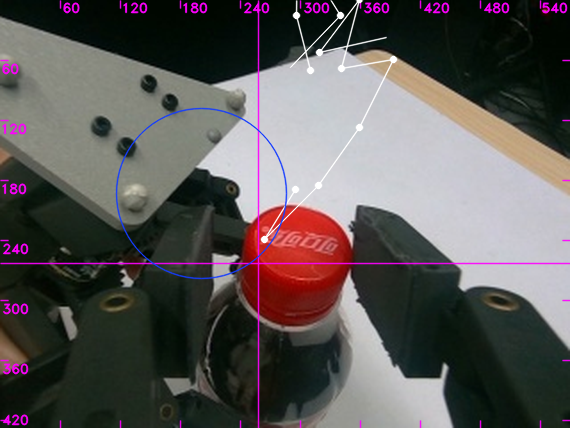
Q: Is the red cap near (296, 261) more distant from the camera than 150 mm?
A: no
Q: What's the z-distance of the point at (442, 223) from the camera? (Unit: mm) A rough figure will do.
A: 394 mm
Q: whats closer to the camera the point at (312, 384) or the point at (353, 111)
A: the point at (312, 384)
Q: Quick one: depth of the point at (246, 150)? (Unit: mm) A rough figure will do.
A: 433 mm
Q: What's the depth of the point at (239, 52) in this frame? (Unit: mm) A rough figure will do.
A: 1391 mm
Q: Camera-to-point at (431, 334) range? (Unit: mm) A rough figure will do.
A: 79 mm
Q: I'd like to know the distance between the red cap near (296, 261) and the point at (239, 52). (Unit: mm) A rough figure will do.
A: 1438 mm
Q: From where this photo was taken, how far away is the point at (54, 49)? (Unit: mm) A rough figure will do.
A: 80 mm
